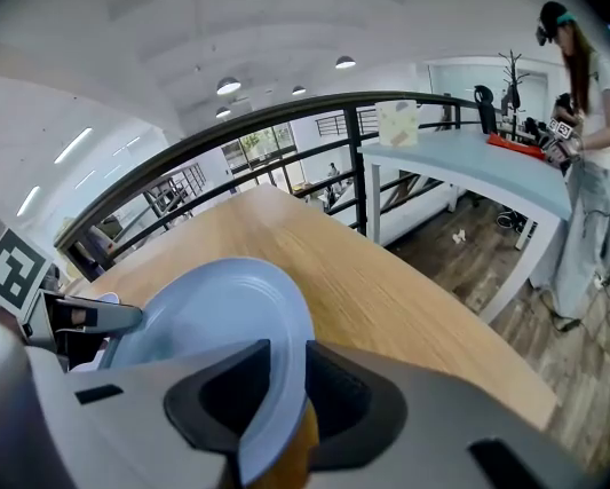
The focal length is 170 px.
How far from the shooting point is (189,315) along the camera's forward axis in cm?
16.0

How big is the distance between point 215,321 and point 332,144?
0.885 m

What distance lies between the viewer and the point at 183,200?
264.6cm

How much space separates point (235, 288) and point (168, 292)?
9.6cm

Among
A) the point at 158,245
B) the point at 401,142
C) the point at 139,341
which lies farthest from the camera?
the point at 401,142

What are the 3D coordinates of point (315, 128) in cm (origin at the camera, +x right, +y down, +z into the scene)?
(47.9, -464.5, 628.0)

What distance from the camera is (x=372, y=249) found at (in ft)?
0.701

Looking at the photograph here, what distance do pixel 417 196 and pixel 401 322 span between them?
5.195 feet

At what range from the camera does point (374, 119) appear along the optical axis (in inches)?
177.92

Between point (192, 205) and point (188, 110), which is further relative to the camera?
point (188, 110)

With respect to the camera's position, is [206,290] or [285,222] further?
[285,222]

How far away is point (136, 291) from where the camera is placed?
267 millimetres

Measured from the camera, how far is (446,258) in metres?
1.066

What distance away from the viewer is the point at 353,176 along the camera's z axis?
94.0 cm

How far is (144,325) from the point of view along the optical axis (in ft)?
0.466

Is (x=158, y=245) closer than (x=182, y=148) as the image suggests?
Yes

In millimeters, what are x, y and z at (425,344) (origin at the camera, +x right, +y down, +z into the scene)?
(99, 78, 112)

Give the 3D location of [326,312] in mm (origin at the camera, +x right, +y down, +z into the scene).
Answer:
(22, 65, 158)

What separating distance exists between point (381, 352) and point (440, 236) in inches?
60.21

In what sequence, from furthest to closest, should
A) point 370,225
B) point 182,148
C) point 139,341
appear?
point 370,225
point 182,148
point 139,341

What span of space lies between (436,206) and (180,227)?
184.0 cm

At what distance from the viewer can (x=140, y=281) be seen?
11.61 inches

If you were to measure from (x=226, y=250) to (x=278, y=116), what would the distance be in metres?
0.600
